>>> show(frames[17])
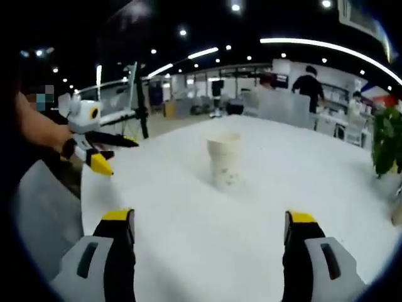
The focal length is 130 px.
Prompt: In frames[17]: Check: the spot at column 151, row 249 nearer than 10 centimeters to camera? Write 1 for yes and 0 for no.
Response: 0

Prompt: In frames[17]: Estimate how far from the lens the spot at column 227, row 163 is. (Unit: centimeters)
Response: 26.3 centimeters.

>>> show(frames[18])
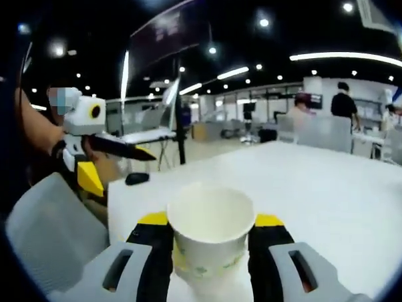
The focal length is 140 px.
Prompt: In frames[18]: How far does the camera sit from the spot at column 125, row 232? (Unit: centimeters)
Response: 22.8 centimeters.

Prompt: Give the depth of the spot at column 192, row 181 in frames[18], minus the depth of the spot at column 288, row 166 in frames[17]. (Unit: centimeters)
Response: 11.5 centimeters.

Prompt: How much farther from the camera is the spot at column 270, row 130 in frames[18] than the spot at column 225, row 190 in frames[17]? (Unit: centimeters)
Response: 380.1 centimeters.

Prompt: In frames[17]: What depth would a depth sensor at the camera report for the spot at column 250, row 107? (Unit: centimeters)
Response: 217.9 centimeters.

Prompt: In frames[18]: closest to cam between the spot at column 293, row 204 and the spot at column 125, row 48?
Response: The spot at column 293, row 204.

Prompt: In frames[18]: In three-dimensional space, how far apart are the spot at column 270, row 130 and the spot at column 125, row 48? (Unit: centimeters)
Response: 475.9 centimeters.

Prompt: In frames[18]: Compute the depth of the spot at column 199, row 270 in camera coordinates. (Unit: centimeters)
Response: 8.5 centimeters.

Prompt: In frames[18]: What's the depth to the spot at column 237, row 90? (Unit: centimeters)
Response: 557.0 centimeters.

